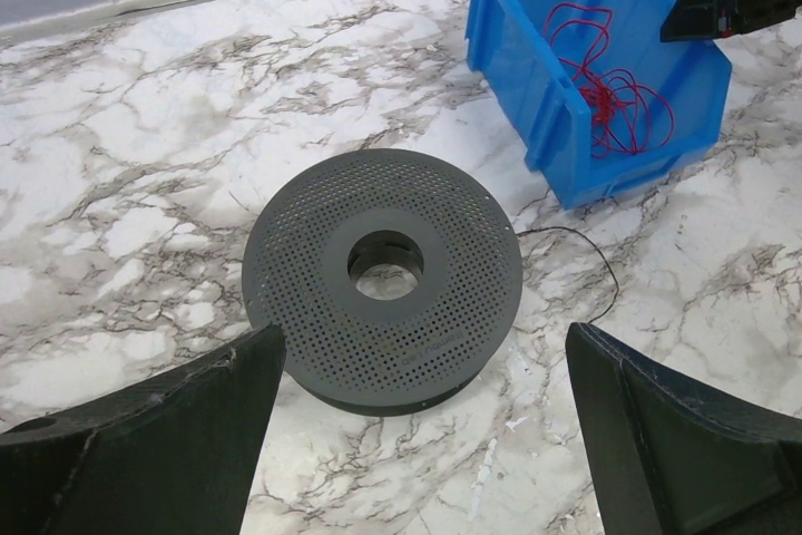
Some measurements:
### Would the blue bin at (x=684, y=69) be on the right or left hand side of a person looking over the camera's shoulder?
right

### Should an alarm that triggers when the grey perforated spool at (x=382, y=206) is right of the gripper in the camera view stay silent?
yes

